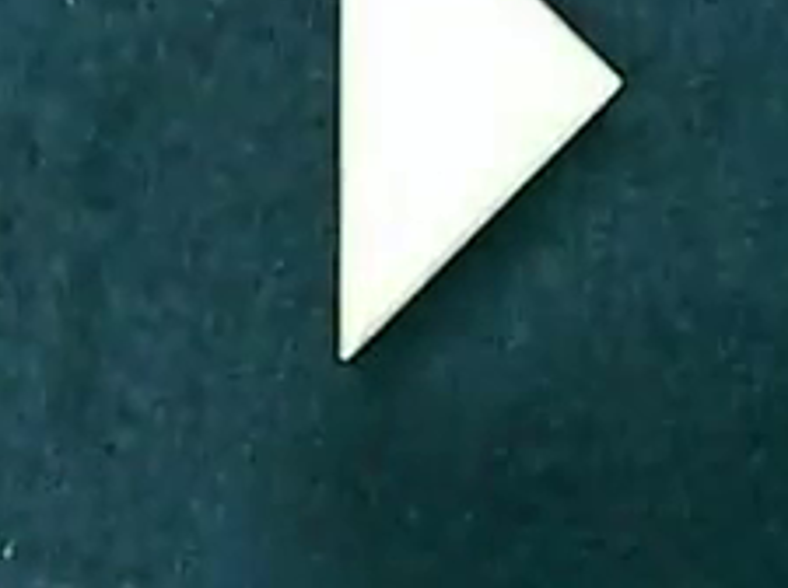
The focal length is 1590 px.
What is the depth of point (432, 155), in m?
0.14
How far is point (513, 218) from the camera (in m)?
0.15
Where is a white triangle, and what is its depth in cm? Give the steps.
Position in the image: (467, 82)
Endpoints: (341, 84), (618, 84)
Size in pixels = 618 − 341 = 277 px
True size ≈ 2.4 cm
Distance = focal length × true size / size in pixels = 1590 × 2.4 / 277 = 13.8 cm
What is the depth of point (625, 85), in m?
0.15
